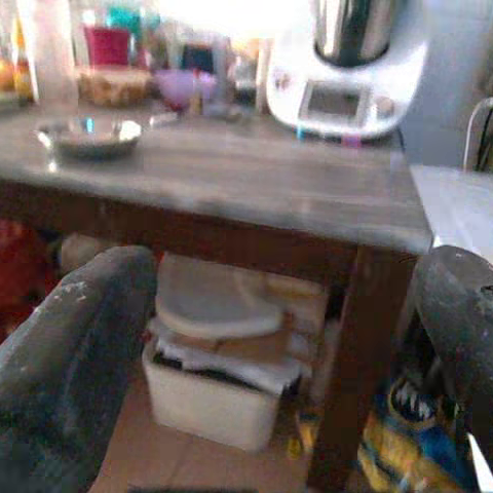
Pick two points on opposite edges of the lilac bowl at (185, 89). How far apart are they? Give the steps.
Real span ≈ 11.9 cm
Edges: (159, 89), (214, 89)
Apparent span = 214 - 159 = 55 px
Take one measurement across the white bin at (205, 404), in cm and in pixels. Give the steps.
Real span ≈ 29.7 cm
Edges: (147, 380), (271, 433)
Apparent span = √((271 - 147)² + (433 - 380)²) = 135 px
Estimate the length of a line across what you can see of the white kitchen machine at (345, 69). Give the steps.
Real span ≈ 28.3 cm
Edges: (268, 69), (422, 69)
Apparent span = 422 - 268 = 154 px
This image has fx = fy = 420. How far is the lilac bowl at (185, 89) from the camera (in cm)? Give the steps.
Distance from the camera = focal length × real span / apparent span = 420 × 11.9 / 55 = 90.9 cm
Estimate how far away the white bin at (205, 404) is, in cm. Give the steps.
Distance from the camera = focal length × real span / apparent span = 420 × 29.7 / 135 = 92.4 cm
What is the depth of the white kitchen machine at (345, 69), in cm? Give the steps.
Distance from the camera = focal length × real span / apparent span = 420 × 28.3 / 154 = 77.2 cm
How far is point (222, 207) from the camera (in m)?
0.440
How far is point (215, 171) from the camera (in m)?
0.527
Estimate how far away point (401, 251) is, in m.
0.420
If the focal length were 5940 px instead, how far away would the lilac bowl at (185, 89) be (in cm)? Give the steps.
Distance from the camera = focal length × real span / apparent span = 5940 × 11.9 / 55 = 1285.2 cm
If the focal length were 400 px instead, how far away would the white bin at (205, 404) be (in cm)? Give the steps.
Distance from the camera = focal length × real span / apparent span = 400 × 29.7 / 135 = 88.0 cm
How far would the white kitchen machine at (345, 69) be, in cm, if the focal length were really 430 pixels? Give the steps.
Distance from the camera = focal length × real span / apparent span = 430 × 28.3 / 154 = 79.0 cm
